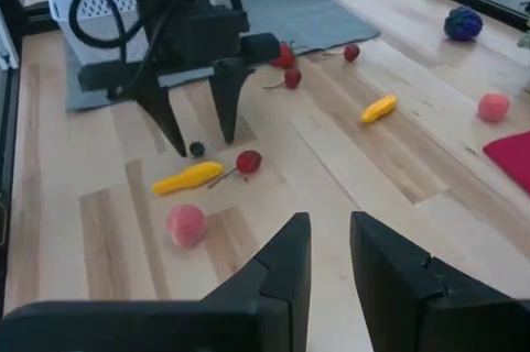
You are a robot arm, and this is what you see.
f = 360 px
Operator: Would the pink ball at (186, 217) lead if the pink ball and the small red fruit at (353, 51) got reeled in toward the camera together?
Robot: Yes
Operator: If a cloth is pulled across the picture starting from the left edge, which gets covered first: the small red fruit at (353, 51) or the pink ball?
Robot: The pink ball
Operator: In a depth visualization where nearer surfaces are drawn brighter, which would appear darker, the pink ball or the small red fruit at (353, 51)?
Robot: The small red fruit
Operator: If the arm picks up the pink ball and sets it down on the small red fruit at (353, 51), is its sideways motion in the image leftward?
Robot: No
